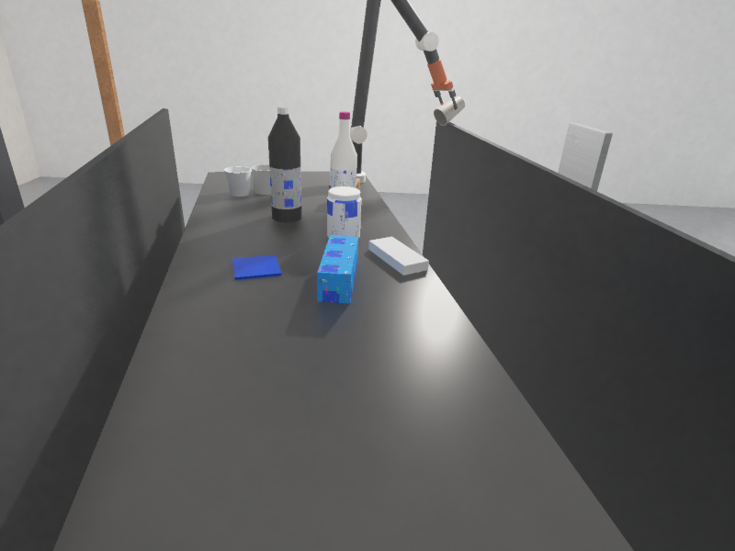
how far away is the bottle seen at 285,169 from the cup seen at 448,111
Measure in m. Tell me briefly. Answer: About 0.77 m apart.
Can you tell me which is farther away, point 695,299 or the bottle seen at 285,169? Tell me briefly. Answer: I think the bottle seen at 285,169.
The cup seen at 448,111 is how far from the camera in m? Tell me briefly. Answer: Looks like 1.74 m.
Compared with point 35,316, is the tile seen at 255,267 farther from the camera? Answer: yes
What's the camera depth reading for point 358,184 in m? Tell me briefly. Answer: Looks like 1.49 m.
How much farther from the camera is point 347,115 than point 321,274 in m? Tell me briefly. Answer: It's 0.35 m deeper.
